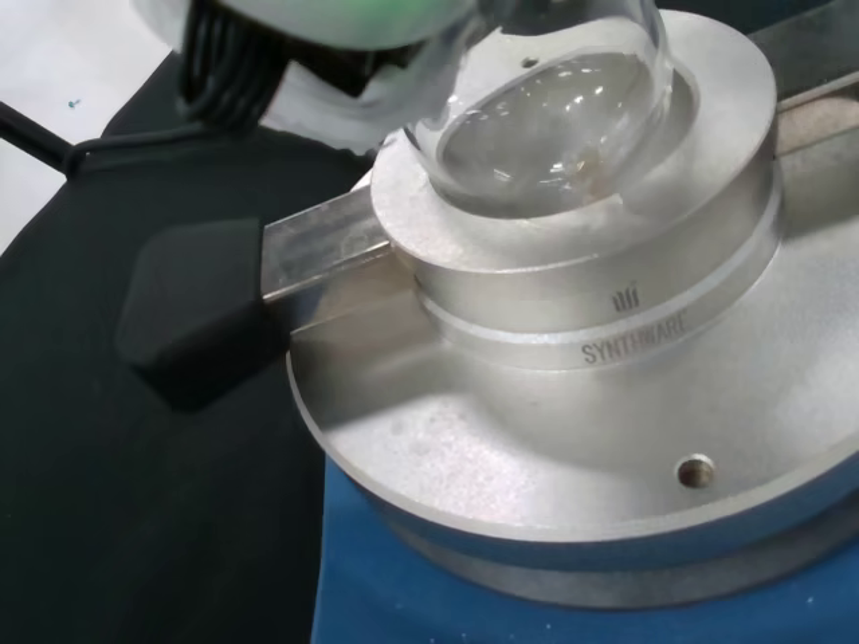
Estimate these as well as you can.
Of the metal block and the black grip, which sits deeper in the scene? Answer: The black grip.
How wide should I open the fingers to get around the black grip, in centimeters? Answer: 3.1 cm.
